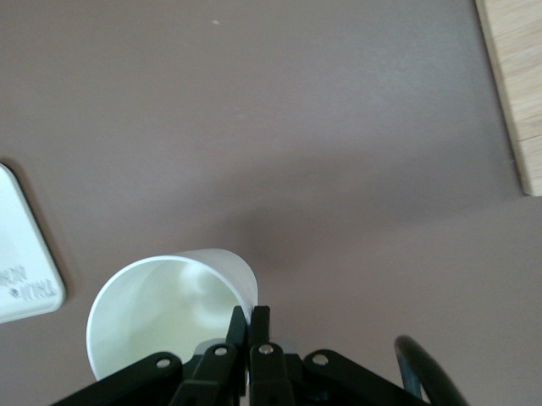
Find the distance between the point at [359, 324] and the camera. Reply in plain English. The point at [359, 324] has a depth from the camera of 378 mm.
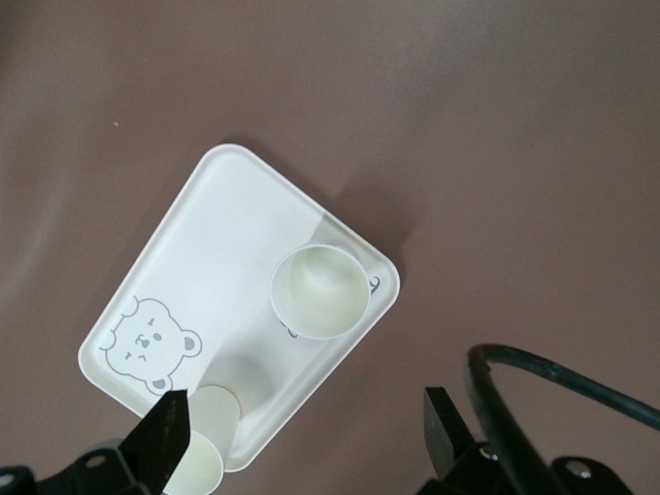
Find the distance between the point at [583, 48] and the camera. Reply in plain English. The point at [583, 48] has a depth from the camera of 321 mm.
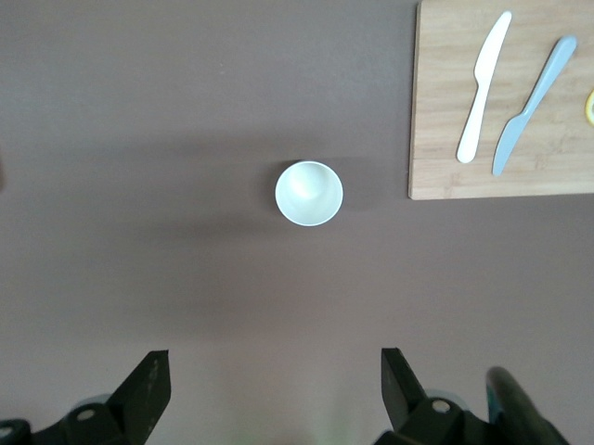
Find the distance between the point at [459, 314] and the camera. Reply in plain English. The point at [459, 314] has a depth from the camera of 548 mm.
